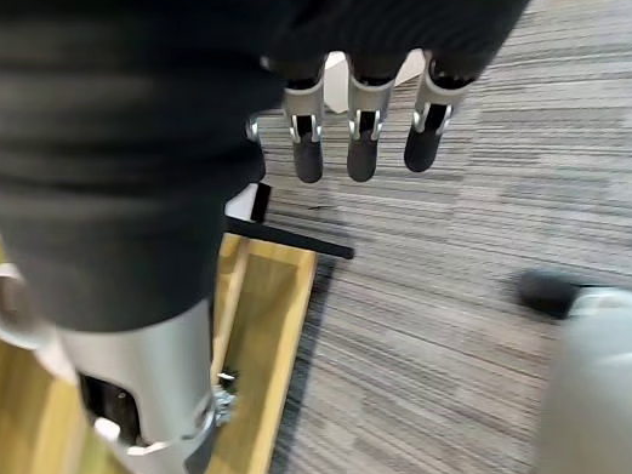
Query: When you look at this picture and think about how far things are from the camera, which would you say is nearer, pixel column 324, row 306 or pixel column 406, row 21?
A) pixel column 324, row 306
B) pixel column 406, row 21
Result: B
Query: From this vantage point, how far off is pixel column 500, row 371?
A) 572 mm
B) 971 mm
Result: A
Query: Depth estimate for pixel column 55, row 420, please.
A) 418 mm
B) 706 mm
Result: A
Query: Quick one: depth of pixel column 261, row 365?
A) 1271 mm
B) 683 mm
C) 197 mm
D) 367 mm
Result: B
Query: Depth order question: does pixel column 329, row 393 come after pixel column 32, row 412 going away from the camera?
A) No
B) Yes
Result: B
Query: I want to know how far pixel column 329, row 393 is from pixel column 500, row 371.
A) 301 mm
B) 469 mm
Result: A
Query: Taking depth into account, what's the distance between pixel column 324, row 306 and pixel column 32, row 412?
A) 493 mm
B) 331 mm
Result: A
